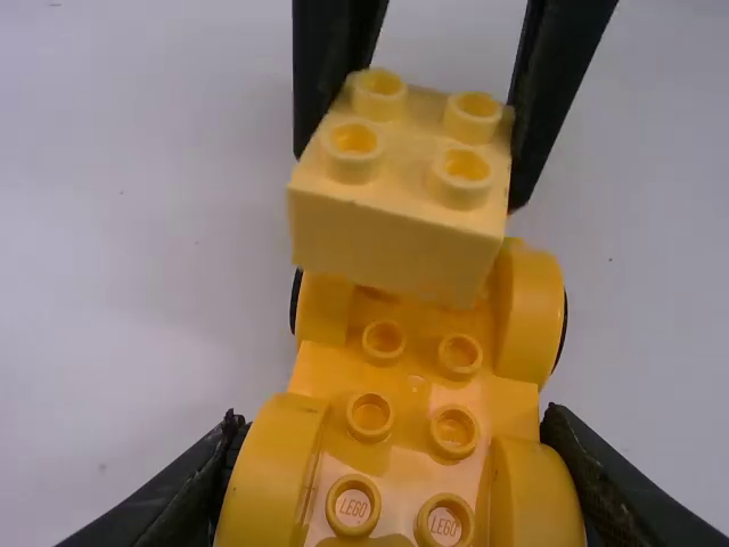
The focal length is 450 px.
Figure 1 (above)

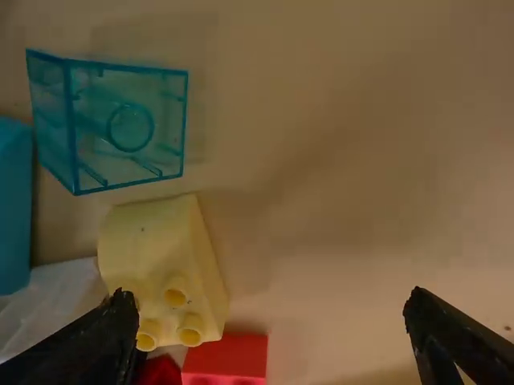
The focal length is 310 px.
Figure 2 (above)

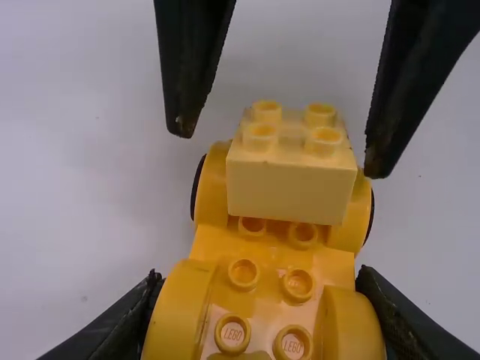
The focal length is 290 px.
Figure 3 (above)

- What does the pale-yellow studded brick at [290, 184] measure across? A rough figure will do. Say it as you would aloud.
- Thirty-three millimetres
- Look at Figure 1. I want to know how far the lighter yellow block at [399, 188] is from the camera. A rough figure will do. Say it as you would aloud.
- Sixty-eight millimetres
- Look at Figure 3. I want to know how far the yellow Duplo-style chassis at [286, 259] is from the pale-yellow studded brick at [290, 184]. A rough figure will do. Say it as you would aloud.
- Twenty-seven millimetres
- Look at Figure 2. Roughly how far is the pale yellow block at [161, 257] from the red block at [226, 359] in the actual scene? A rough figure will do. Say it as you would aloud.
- Fifty-two millimetres
